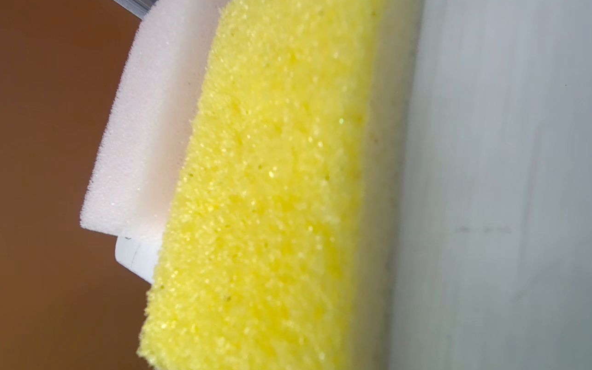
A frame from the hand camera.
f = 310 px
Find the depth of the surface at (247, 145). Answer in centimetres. It's 8.5 centimetres away.
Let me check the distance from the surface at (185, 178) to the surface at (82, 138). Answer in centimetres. Close to 48.9 centimetres.
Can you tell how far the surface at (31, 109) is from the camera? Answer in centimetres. Maybe 44.8 centimetres.
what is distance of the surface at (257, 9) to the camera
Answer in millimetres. I'd estimate 100 millimetres.
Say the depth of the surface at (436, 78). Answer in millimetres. The depth is 71 millimetres.
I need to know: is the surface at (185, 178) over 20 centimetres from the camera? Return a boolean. False
